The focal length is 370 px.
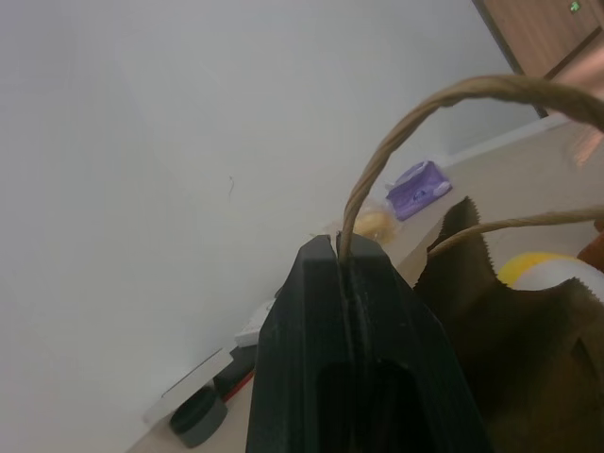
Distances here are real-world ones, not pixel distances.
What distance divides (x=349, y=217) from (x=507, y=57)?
4.314 ft

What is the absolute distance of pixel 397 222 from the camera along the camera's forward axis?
703 mm

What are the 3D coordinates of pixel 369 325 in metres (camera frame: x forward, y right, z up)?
(0.062, 0.011, -0.016)

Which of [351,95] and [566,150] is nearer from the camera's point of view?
[566,150]

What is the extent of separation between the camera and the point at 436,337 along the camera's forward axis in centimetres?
6.3

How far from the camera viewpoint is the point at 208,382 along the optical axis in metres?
0.512

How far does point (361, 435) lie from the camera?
0.063 metres

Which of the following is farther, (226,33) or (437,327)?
(226,33)

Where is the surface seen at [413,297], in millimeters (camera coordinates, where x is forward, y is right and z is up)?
(68, 21, -13)

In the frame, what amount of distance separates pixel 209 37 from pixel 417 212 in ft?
1.844

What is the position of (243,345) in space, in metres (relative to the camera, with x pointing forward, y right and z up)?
(0.599, -0.094, -0.188)

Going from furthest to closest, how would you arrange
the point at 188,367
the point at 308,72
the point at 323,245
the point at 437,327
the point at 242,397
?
the point at 308,72
the point at 188,367
the point at 242,397
the point at 323,245
the point at 437,327

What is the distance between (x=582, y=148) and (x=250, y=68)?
0.617 metres

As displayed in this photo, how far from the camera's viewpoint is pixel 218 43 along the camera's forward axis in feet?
2.570

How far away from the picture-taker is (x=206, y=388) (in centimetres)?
50.8

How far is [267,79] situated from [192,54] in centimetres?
16.2

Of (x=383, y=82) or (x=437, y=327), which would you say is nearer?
(x=437, y=327)

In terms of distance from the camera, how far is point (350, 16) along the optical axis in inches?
35.05

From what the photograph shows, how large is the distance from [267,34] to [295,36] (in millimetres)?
65

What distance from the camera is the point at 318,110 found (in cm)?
83.0

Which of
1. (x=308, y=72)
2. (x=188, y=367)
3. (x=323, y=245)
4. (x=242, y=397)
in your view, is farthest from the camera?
(x=308, y=72)

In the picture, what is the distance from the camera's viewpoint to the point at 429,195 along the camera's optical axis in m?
0.704

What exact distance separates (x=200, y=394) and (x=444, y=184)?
0.543m
